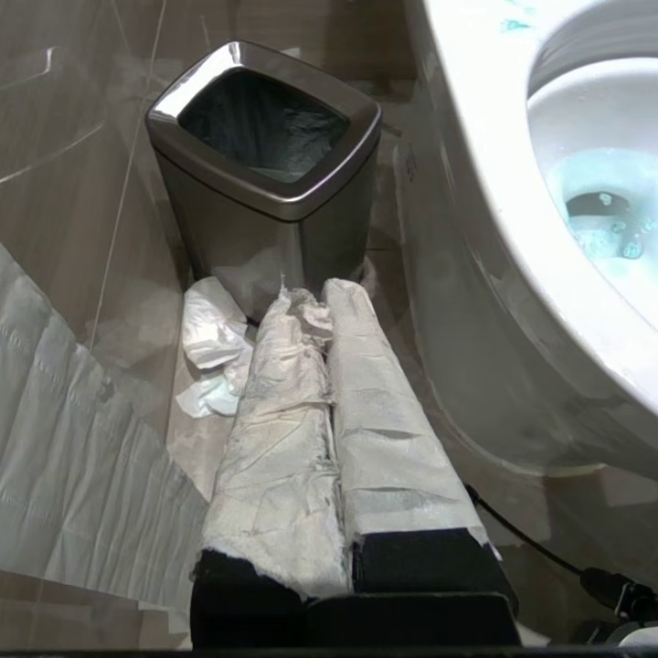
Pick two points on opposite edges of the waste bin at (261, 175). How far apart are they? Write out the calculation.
Real size ≈ 25.1 cm
Edges: (172, 205), (378, 138)
Size in the image = √((378 − 172)² + (205 − 138)²) = 217 px
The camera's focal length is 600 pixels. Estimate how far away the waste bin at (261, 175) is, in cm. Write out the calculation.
Distance from the camera = focal length × real size ÷ size in the image = 600 × 25.1 ÷ 217 = 69.4 cm
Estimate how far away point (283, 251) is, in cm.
65.3
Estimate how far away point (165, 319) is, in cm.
79.0
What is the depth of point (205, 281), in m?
0.850
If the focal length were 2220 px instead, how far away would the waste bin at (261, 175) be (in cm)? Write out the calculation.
Distance from the camera = focal length × real size ÷ size in the image = 2220 × 25.1 ÷ 217 = 256.8 cm
